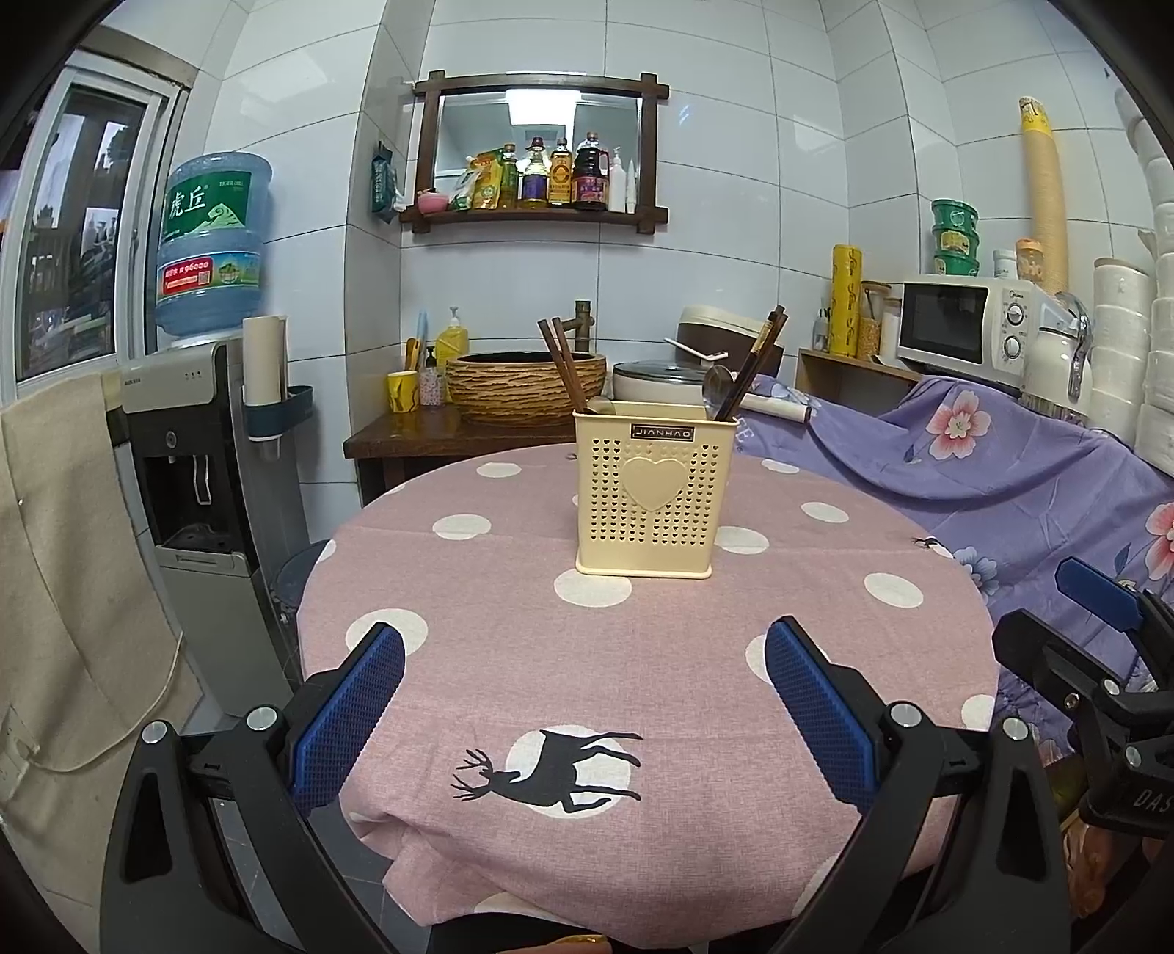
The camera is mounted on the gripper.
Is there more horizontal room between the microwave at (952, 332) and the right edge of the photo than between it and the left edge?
No.

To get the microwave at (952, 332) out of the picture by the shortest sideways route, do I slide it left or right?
Right.

